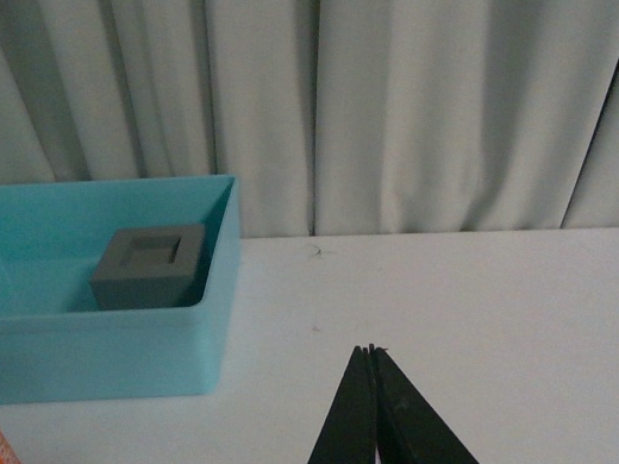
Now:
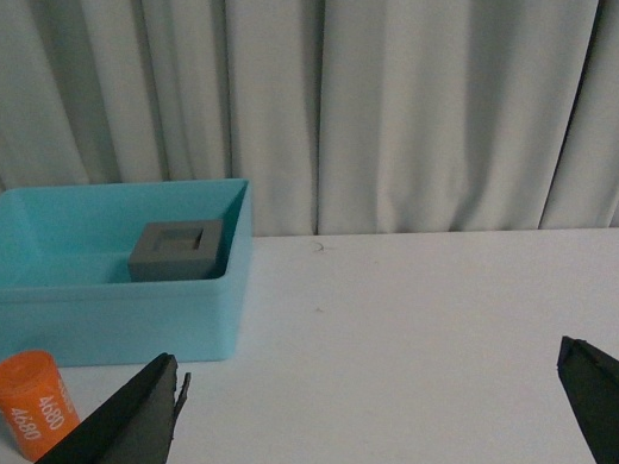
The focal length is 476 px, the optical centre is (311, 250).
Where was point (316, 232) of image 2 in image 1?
[312, 232]
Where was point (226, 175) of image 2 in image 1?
[210, 170]
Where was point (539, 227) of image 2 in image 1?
[563, 226]
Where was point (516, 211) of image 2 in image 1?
[536, 208]
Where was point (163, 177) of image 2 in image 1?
[138, 172]
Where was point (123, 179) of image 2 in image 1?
[92, 174]
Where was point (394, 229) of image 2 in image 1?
[400, 228]
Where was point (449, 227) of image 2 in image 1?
[461, 226]
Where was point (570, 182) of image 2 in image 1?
[600, 178]
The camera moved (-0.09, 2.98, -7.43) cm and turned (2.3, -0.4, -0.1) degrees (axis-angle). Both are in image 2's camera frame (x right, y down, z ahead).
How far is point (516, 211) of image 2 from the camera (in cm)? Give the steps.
Match in image 1: (536, 208)
Lens distortion: small
Without the rotation = (536, 208) rotated by (-2.3, 0.4, 0.1) degrees = (540, 227)
Disparity in x = 540 - 516 = 24 px
Pixels from centre = 540 - 311 = 229 px
Depth = (focal length * move right - pixels from centre * move ahead) / disparity = (476 * (-0.09) - 229 * (-7.43)) / 24 = (-42.84 - (-1701.47)) / 24 = 1658.63 / 24 = 69.1 cm
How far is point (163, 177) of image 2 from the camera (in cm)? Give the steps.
Match in image 1: (138, 172)
Lens distortion: small
Without the rotation = (138, 172) rotated by (-2.3, 0.4, 0.1) degrees = (143, 191)
Disparity in x = 143 - 163 = -20 px
Pixels from centre = 143 - 311 = -168 px
Depth = (focal length * move right - pixels from centre * move ahead) / disparity = (476 * (-0.09) - (-168) * (-7.43)) / (-20) = (-42.84 - 1248.24) / (-20) = -1291.08 / (-20) = 64.6 cm
